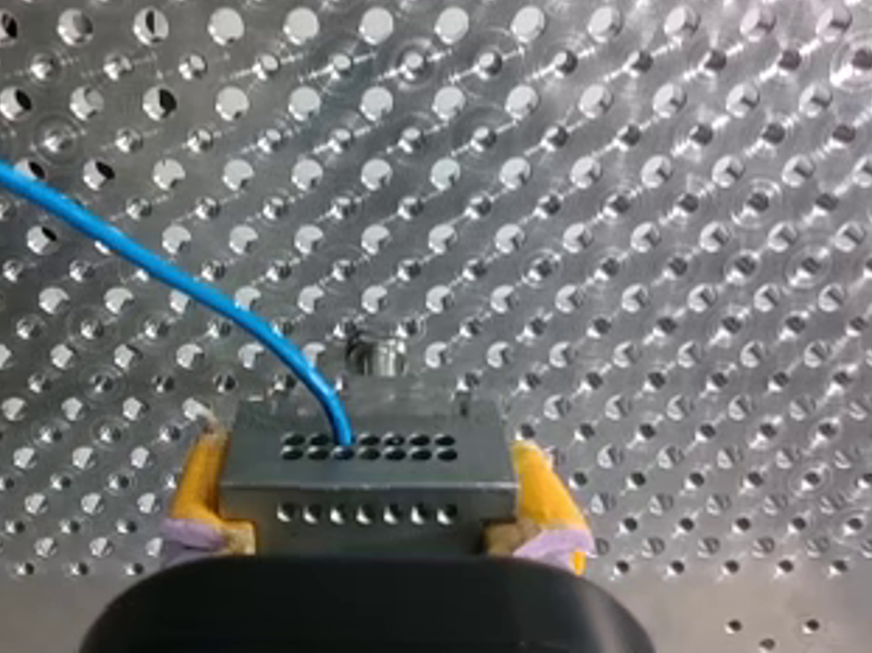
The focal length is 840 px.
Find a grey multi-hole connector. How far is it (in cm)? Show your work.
Location: (399, 494)
Edges: (222, 479), (514, 479)
Size in the image = 514 - 222 = 292 px
Real size: about 4.0 cm
Distance = focal length * real size / size in the image = 840 * 4.0 / 292 = 11.5 cm
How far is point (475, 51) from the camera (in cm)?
22.2
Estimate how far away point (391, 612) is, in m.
0.074
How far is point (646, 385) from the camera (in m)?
0.269
